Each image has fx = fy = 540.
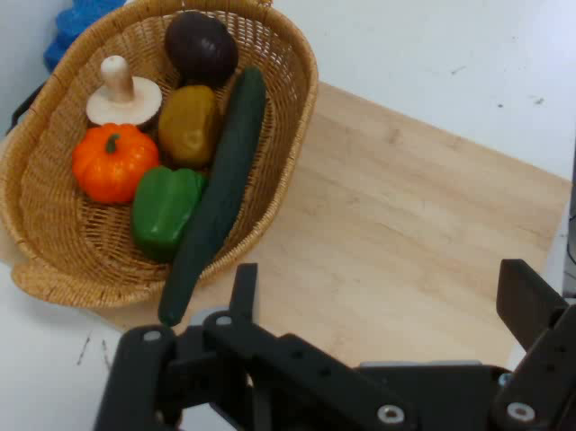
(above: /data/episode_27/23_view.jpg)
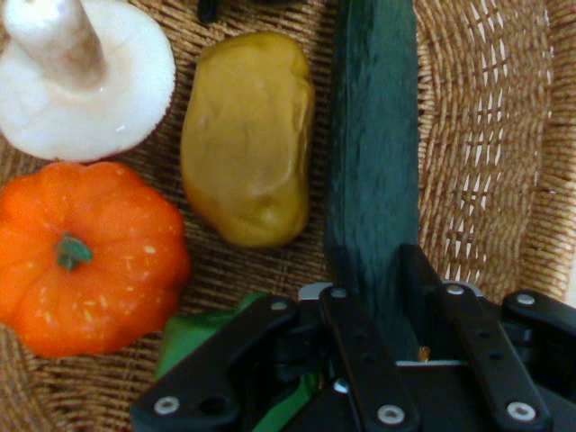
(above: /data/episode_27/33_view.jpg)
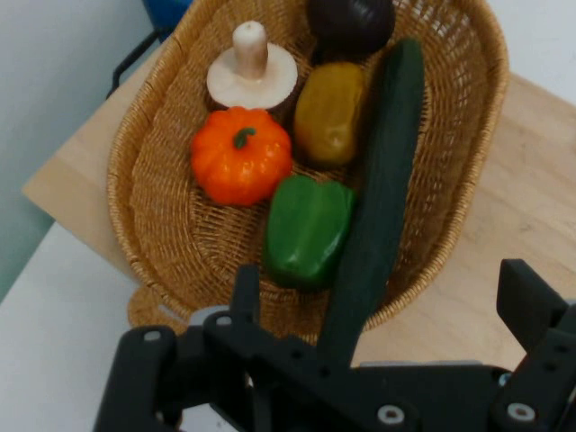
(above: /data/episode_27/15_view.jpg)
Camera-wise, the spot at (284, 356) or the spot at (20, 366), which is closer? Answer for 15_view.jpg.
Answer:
the spot at (284, 356)
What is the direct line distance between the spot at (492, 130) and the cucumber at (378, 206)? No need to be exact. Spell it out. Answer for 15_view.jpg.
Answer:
ten centimetres
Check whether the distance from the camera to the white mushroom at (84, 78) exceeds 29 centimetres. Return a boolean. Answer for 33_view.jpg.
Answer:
false
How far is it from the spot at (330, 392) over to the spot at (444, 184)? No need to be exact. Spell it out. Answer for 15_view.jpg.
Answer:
thirty-six centimetres
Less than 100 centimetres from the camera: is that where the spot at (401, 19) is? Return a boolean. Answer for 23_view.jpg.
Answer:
true
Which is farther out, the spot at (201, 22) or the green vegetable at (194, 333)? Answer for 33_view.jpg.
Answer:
the spot at (201, 22)
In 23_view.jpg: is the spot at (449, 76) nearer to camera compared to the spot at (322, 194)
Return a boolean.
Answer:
false
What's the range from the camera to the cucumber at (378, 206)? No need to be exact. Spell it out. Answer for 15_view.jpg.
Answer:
thirty-eight centimetres
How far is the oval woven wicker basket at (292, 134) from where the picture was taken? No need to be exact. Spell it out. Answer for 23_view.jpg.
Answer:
fifty-six centimetres
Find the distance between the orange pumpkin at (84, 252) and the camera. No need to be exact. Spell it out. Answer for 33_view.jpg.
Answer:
nineteen centimetres
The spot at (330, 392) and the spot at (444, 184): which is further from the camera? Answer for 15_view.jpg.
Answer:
the spot at (444, 184)
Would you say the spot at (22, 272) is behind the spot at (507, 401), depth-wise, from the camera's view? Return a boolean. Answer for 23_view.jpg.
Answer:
true
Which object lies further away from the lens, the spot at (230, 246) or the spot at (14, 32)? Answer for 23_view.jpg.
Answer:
the spot at (14, 32)
